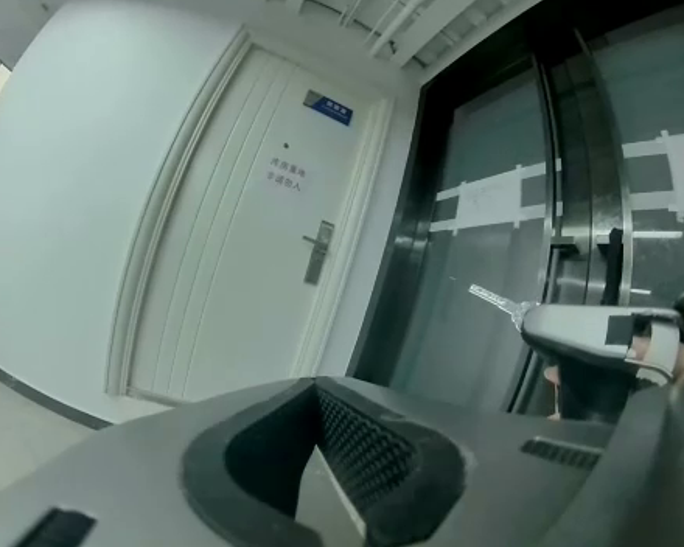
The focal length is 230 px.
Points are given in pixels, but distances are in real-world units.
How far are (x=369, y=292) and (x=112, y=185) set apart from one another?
1400 millimetres

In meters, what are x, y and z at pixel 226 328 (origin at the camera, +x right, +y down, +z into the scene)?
(-0.552, 0.272, 1.033)

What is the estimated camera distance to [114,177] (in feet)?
2.399

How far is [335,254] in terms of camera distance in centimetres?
121.3

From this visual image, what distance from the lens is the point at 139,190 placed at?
79.0 centimetres

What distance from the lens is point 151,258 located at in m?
0.850

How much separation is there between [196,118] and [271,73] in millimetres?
519

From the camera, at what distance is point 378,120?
1276 millimetres

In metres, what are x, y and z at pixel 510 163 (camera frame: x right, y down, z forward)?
(0.747, -0.466, 0.867)

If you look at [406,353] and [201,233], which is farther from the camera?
[406,353]

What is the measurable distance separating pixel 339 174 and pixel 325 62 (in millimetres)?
744

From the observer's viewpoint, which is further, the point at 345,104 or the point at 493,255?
the point at 345,104

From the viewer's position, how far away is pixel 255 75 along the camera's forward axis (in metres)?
0.999

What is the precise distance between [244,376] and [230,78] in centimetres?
159.7

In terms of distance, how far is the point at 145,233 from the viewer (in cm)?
81.9

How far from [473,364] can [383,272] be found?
635mm

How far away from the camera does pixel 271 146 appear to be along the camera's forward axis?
1.074 metres

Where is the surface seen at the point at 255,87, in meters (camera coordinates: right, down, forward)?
(-0.446, -1.014, 1.008)

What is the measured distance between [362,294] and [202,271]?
0.826 m

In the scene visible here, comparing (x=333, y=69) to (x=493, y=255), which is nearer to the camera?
(x=493, y=255)

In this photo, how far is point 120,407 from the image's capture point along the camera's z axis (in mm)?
716
